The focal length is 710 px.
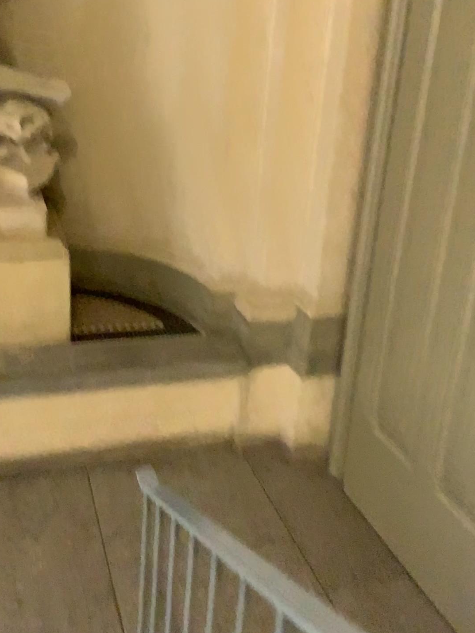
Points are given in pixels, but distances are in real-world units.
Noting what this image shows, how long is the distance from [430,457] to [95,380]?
1426 millimetres

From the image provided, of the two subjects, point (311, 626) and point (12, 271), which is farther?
point (12, 271)

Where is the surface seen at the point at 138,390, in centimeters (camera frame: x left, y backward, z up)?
(45, -322, -34)

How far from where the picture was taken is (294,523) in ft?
9.90

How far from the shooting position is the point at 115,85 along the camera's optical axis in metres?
3.62

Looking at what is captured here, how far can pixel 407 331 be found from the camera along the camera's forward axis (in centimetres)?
266

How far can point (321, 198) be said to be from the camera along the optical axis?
309 centimetres

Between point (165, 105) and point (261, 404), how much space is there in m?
1.56

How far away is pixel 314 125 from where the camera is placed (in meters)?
3.01

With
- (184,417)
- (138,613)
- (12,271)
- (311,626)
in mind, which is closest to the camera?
(311,626)

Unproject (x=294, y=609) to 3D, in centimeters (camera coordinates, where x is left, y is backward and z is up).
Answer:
(-6, -73, -29)

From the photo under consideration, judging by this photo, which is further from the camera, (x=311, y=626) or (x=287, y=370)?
(x=287, y=370)

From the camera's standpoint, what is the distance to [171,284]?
3.72 metres

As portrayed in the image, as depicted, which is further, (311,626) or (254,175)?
(254,175)

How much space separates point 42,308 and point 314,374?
130 centimetres

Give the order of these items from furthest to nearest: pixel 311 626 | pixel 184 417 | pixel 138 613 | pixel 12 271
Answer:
pixel 184 417
pixel 12 271
pixel 138 613
pixel 311 626

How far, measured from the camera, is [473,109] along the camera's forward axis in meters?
2.20

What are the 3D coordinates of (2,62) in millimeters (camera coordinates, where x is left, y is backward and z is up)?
(1232, -3611, 1332)

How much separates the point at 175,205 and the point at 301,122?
0.89 m

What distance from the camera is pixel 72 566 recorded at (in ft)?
8.76

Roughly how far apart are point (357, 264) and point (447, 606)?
1.31 m

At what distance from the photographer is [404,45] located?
8.34 feet

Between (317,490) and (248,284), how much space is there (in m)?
1.00
